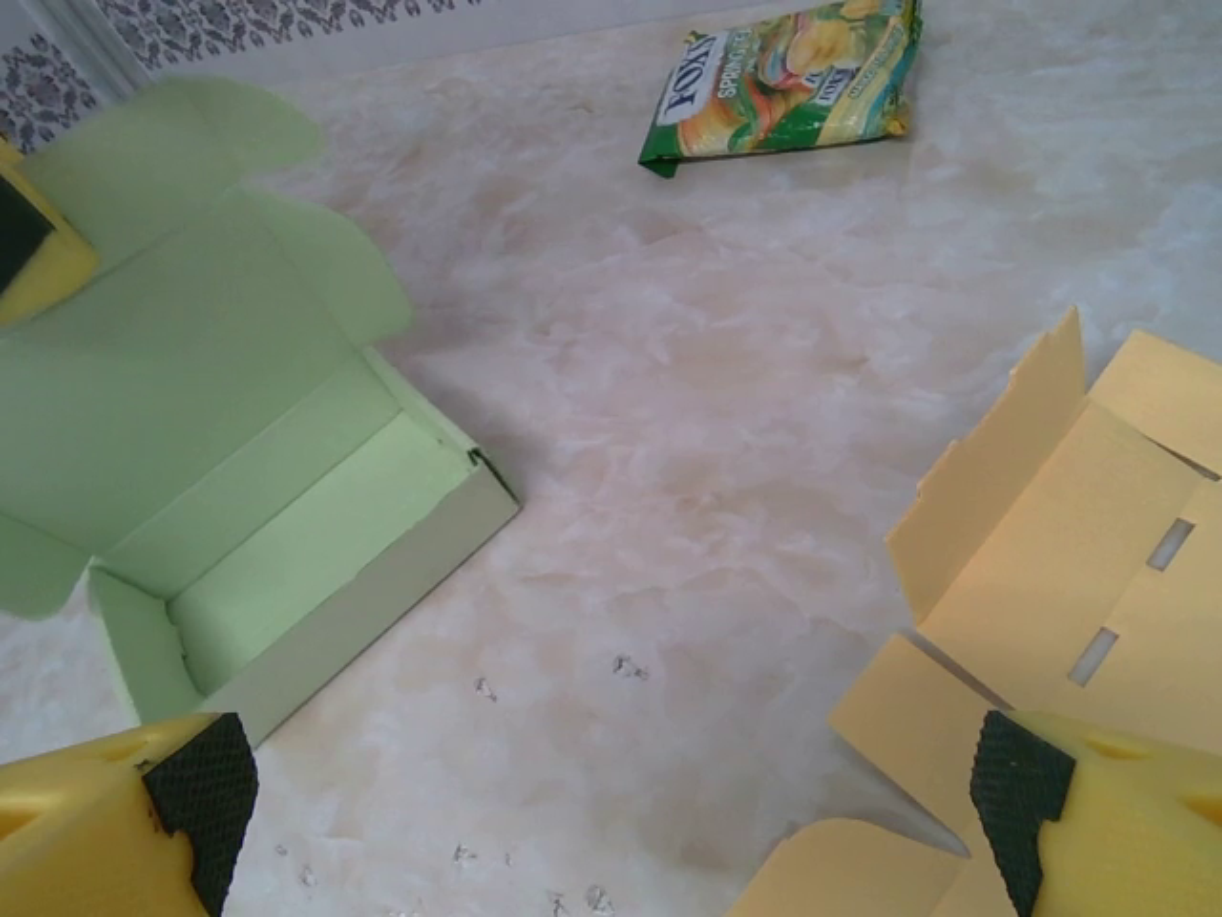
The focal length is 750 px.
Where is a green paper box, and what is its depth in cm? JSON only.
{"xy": [214, 449], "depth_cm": 31.3}
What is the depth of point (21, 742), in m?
0.315
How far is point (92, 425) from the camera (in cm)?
27.1
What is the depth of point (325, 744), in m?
0.273
